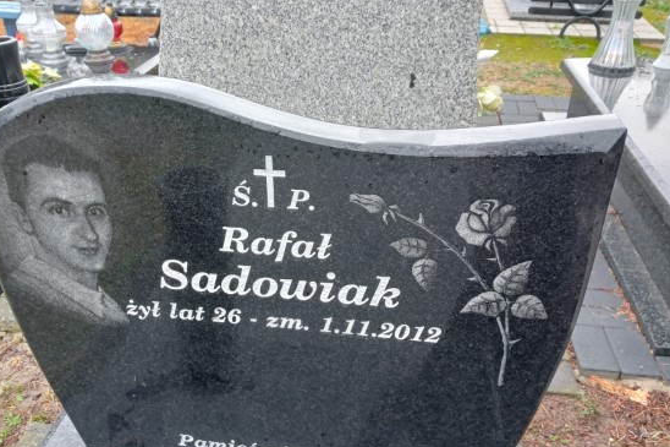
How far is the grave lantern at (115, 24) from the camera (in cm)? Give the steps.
Edge pixels: (110, 2), (120, 46)
Physical size ≈ 23.8 cm
Size in pixels = √((120 - 110)² + (46 - 2)²) = 45 px
Focal length ≈ 630 px
Distance from the camera = focal length · physical size / size in pixels = 630 · 23.8 / 45 = 333.2 cm
